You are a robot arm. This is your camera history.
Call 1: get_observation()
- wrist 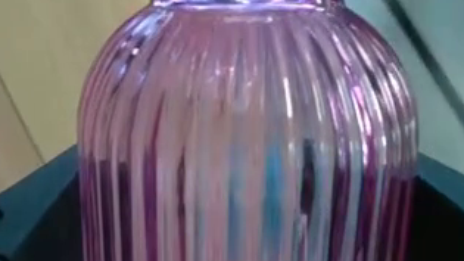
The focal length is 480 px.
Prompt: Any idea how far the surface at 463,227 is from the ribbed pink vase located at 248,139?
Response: approx. 3.5 cm

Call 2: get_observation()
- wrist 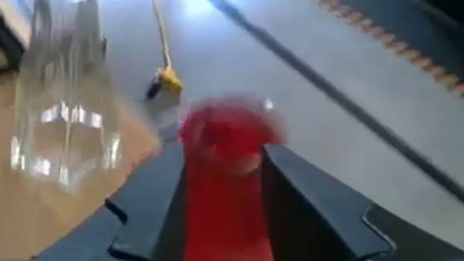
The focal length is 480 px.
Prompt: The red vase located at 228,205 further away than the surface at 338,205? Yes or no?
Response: yes

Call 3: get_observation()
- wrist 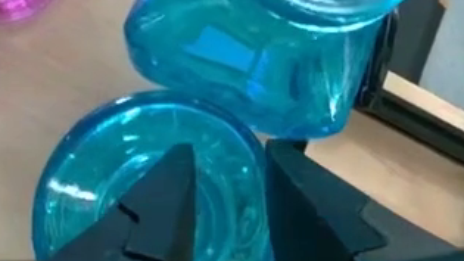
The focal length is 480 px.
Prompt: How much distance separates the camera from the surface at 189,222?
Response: approx. 8.3 cm

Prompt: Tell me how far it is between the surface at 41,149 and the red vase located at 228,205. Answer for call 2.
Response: approx. 14.8 cm

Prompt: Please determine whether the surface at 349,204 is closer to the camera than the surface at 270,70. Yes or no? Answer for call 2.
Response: yes

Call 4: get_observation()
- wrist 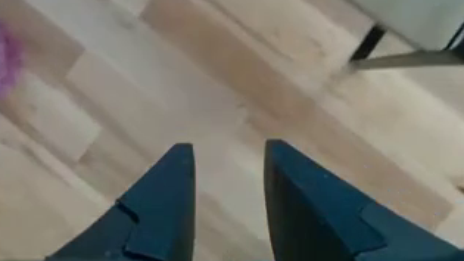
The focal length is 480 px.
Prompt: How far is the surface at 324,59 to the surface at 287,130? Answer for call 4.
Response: approx. 6.3 cm

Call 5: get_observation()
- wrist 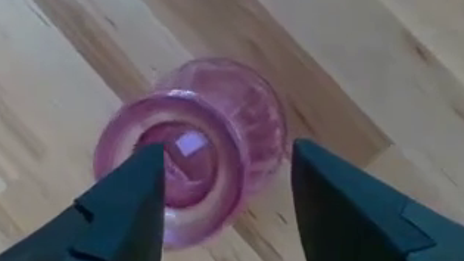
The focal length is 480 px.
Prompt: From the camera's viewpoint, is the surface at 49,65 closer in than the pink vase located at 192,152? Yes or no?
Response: no

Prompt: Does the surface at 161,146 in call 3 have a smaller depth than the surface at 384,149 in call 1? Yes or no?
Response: no

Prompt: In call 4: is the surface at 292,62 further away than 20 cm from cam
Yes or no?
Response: yes

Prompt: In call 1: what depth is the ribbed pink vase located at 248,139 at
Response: approx. 6.4 cm

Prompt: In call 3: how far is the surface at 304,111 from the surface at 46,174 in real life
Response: approx. 7.1 cm

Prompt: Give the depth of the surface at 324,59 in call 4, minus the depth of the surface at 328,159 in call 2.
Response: -130.0 cm

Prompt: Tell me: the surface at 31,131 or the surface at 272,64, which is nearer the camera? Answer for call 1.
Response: the surface at 272,64

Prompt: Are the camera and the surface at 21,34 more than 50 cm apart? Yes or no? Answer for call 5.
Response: no

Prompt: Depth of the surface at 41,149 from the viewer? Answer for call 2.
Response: approx. 24.6 cm

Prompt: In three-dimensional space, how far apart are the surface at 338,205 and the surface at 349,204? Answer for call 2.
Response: approx. 0.2 cm

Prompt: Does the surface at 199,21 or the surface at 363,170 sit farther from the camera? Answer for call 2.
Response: the surface at 199,21

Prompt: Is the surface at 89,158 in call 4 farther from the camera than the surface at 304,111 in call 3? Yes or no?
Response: yes

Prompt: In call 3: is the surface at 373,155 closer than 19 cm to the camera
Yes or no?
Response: no

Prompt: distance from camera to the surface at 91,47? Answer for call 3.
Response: approx. 20.7 cm

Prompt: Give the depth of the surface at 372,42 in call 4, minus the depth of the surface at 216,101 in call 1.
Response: 31.5 cm

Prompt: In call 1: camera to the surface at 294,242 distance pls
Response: approx. 6.7 cm

